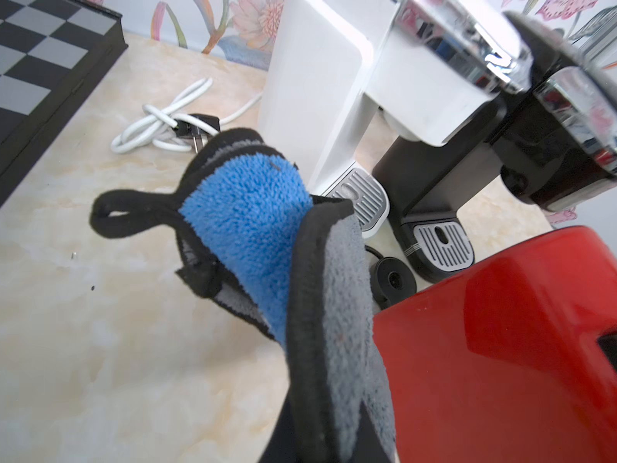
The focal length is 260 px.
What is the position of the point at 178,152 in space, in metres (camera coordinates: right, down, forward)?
(-0.153, -0.088, 0.316)

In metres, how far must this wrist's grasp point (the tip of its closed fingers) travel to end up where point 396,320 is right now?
0.165

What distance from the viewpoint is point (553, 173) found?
23.4 centimetres

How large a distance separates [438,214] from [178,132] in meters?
0.356

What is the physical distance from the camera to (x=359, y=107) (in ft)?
0.794

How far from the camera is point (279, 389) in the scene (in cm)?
23.3

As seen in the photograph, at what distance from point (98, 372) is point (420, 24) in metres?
0.327

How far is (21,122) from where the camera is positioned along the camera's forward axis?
0.241 meters

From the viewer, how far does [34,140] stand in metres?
0.254

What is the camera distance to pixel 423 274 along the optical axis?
13.35 inches

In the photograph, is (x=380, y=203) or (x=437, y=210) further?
(x=437, y=210)

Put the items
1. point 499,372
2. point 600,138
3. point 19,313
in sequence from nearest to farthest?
point 499,372, point 600,138, point 19,313

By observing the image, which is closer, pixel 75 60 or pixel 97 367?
pixel 97 367

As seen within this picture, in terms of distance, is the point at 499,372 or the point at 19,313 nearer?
the point at 499,372

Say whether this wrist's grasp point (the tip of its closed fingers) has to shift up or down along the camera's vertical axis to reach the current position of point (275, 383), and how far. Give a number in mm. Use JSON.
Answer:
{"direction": "down", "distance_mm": 78}

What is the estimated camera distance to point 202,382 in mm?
220

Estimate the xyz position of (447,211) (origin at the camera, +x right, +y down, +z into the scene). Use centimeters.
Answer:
(21.6, -3.0, 38.7)

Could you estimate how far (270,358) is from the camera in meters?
0.243

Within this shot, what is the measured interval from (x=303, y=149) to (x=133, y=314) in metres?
0.209

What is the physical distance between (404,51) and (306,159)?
129 mm

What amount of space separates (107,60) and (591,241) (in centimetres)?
50.1

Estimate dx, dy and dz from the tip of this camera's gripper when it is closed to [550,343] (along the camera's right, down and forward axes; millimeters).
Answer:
(129, 10, 42)

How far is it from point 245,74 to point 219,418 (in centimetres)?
44.0

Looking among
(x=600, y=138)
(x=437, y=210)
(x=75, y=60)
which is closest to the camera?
(x=600, y=138)

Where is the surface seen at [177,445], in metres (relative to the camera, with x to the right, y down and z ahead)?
(-0.095, 0.146, 0.199)

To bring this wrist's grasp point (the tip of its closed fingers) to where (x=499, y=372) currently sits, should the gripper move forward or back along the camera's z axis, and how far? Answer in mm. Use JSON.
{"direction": "forward", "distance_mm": 64}

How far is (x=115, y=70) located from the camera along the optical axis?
0.344 m
